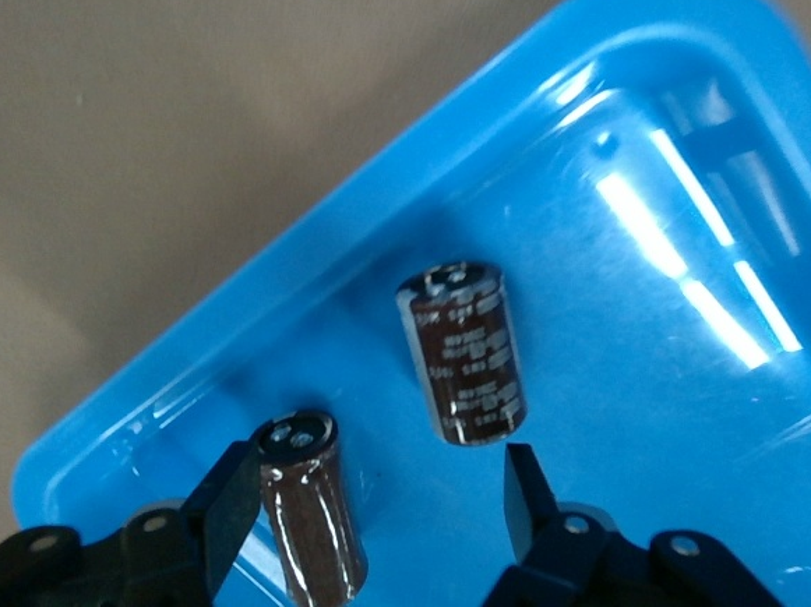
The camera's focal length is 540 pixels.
Question: Nudging the tray @ (648,159) so it sits further from the image's vertical centre line means moving it which way, right or left?
[a] left
[b] right
Answer: b

Question: Which direction of camera yaw, right or left, would bring the tray @ (648,159) closer to the middle of the image?
[a] left
[b] right
Answer: b

